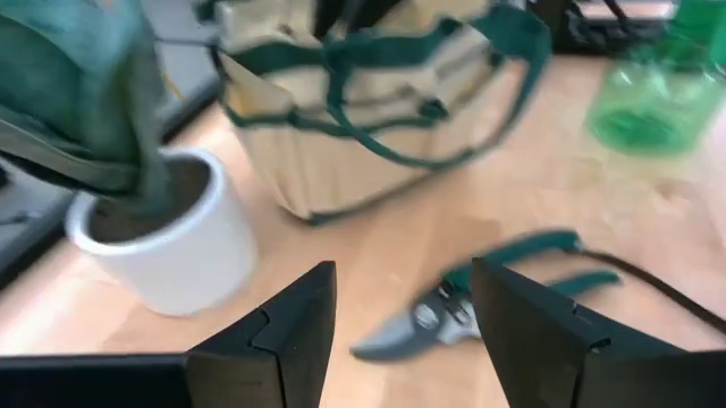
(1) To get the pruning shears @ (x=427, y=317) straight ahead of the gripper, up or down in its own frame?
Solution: Down.
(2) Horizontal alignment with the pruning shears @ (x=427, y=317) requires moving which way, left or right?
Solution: right
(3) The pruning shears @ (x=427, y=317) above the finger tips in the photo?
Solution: No.
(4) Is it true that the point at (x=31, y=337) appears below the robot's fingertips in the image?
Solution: Yes.
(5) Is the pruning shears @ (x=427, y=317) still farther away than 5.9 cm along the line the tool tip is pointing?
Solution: Yes.
